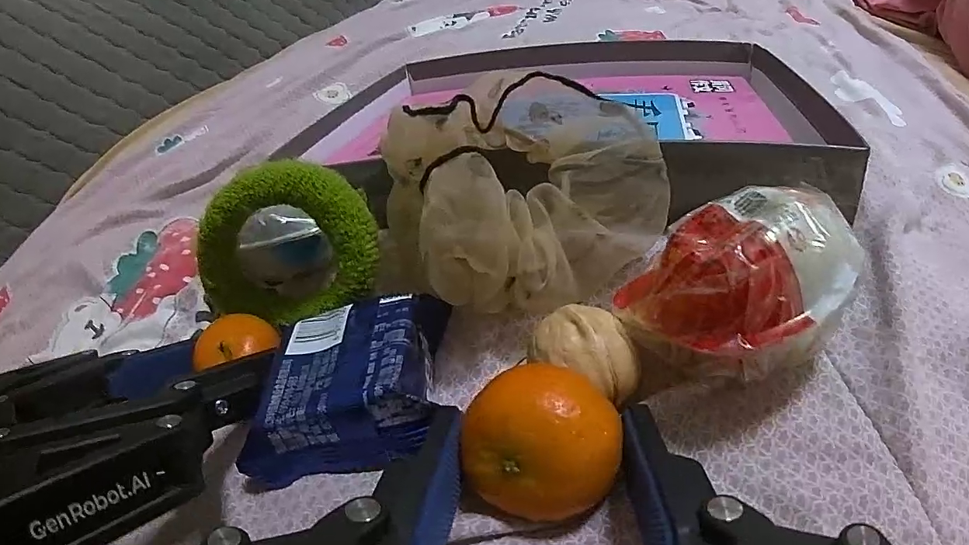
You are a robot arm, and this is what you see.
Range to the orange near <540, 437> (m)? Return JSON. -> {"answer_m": 0.099}
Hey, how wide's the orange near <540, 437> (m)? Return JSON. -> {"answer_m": 0.037}
